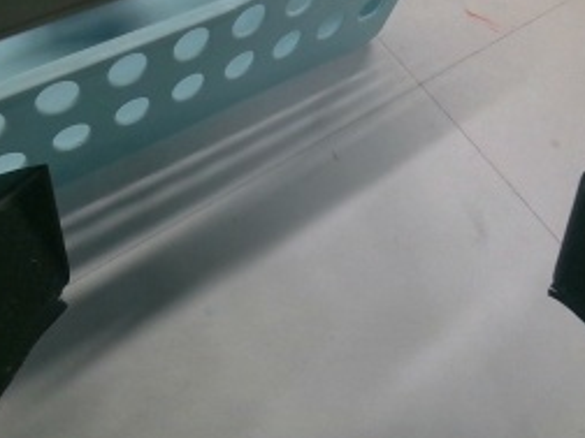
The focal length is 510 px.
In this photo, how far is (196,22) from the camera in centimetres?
10.0

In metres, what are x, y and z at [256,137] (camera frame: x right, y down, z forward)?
(-0.011, -0.023, 0.146)

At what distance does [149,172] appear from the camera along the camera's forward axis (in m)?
0.14

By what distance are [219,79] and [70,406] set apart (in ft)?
0.28

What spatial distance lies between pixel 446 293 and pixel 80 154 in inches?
3.98

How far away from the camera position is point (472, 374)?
13.0 cm

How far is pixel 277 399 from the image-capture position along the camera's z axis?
118 millimetres

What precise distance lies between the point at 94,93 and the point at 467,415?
11.5 centimetres

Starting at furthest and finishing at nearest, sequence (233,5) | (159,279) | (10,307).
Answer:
(159,279)
(233,5)
(10,307)

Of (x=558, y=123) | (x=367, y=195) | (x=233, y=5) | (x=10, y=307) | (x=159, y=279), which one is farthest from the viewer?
(x=558, y=123)

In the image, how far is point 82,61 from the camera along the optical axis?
0.09m

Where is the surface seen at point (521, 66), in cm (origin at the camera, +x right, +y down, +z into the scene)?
(7.9, -5.3, 17.8)

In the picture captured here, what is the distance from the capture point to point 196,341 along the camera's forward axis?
0.394 ft

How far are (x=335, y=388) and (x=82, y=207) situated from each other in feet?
0.26

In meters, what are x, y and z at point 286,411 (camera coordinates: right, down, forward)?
(-0.002, 0.046, 0.118)

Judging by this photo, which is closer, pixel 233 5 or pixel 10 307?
pixel 10 307

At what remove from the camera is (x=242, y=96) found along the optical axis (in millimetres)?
145

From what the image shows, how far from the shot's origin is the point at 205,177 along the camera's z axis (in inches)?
5.44

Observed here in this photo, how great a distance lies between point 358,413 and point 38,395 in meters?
0.07

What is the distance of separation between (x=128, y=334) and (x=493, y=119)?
0.13m

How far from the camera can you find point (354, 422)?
12.0 cm

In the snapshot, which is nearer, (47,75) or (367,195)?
(47,75)
